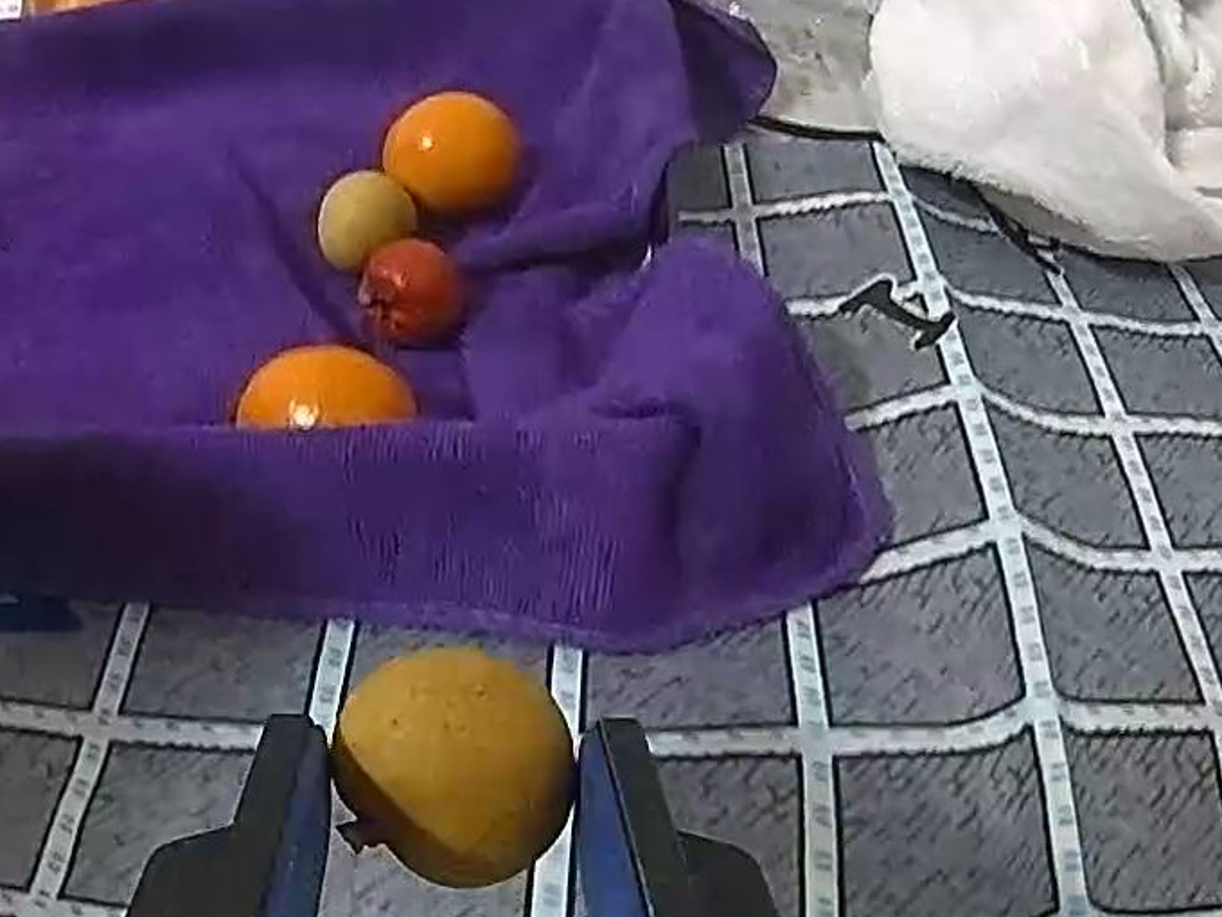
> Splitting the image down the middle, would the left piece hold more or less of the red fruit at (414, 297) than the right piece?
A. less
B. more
B
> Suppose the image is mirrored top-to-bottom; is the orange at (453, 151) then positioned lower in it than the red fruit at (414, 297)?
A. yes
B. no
A
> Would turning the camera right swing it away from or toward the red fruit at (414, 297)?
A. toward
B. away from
B
